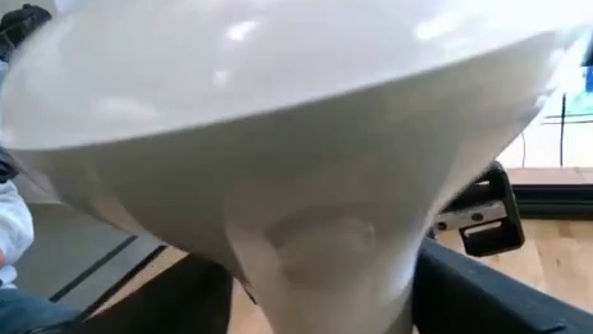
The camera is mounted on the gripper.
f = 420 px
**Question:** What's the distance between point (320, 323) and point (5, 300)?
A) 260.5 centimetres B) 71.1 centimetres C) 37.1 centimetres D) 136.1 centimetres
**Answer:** B) 71.1 centimetres

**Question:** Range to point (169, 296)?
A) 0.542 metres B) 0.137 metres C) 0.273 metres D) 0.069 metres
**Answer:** D) 0.069 metres

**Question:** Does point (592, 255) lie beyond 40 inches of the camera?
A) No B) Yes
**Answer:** A) No

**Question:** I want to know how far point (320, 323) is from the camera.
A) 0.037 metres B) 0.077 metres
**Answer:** B) 0.077 metres

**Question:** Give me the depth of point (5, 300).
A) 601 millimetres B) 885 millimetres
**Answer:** A) 601 millimetres

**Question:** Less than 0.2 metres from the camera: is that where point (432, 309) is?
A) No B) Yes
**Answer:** B) Yes

